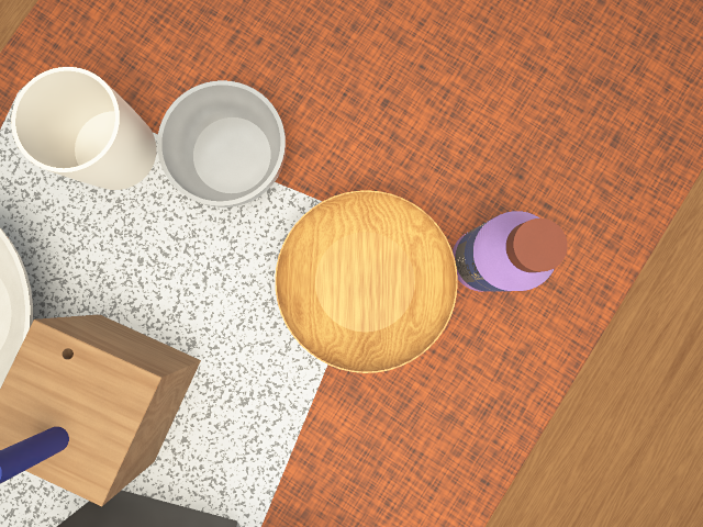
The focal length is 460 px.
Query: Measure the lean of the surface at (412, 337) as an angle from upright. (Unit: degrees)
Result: 47 deg.
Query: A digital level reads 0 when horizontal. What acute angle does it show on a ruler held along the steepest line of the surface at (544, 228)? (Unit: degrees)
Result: 0 deg.
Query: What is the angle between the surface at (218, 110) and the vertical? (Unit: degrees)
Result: 38 deg.
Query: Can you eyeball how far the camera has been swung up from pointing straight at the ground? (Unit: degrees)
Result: 4 deg.
